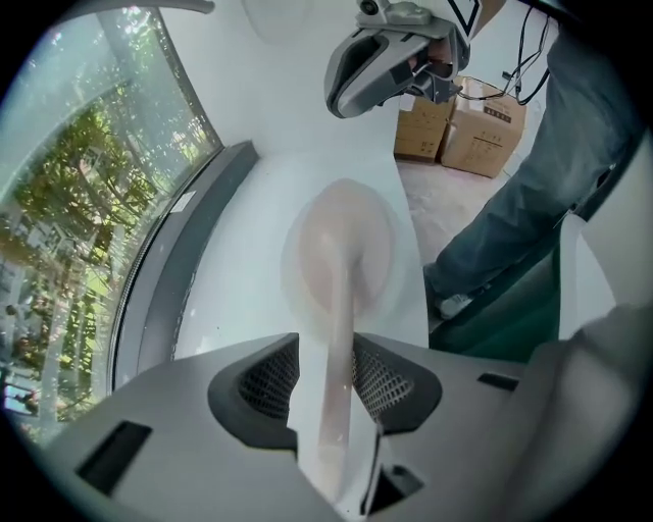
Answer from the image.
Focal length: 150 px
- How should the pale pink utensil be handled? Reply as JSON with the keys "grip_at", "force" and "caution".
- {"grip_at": "the long handle", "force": "gentle but firm", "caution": "keep the handle from twisting between the fingertips"}
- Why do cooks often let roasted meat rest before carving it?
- Resting lets the juices settle back through the meat, so less runs out when it is cut.
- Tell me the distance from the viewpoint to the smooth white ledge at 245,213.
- 0.211 m
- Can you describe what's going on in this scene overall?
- A gripper with two dark textured fingertips is holding the handle of a pale pink, rounded utensil over a smooth white surface. A window on the left looks out on green trees, and cardboard boxes sit on the floor in the background. A person's leg in blue trousers is visible on the right, and another grey and black device is at the top.
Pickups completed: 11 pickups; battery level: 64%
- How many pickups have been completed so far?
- So far, 11 pickups have been completed.
